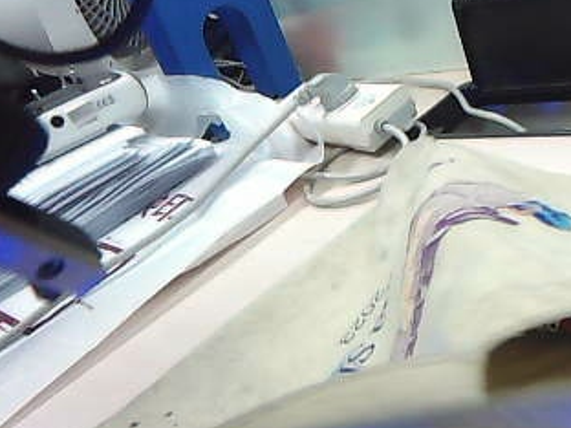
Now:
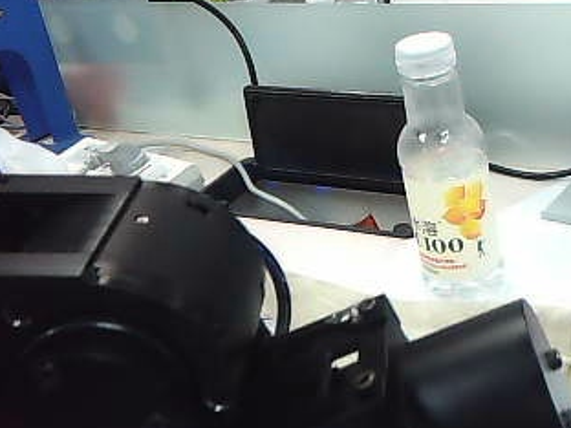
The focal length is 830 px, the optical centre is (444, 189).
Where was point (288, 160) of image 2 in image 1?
[508, 76]
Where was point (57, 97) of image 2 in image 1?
[279, 52]
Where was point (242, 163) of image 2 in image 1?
[459, 89]
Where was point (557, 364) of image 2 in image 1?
moved
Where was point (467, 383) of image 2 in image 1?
moved
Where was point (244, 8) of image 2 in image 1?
out of view
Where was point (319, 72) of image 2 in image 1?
out of view
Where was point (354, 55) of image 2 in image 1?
out of view
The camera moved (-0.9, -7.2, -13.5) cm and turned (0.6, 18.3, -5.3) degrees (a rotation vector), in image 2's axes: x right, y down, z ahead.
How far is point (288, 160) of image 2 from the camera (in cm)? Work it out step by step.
In image 1: (508, 76)
Lens distortion: small
With the camera's turn undone = (508, 76) rotated by (-0.6, -18.3, 5.3) degrees = (249, 76)
Disparity in y = 76 - 160 = -84 px
Pixels from centre = 76 - 189 = -113 px
Depth = (focal length * move down - pixels from centre * move ahead) / disparity = (830 * (-7.2) - (-113) * (-13.5)) / (-84) = (-5976 - 1525.5) / (-84) = -7501.5 / (-84) = 89.3 cm
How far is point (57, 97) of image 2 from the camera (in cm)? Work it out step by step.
In image 1: (279, 52)
Lens distortion: small
With the camera's turn undone = (279, 52) rotated by (-0.6, -18.3, 5.3) degrees = (-10, 15)
Disparity in y = 15 - 97 = -82 px
Pixels from centre = 15 - 189 = -174 px
Depth = (focal length * move down - pixels from centre * move ahead) / disparity = (830 * (-7.2) - (-174) * (-13.5)) / (-82) = (-5976 - 2349) / (-82) = -8325 / (-82) = 101.5 cm
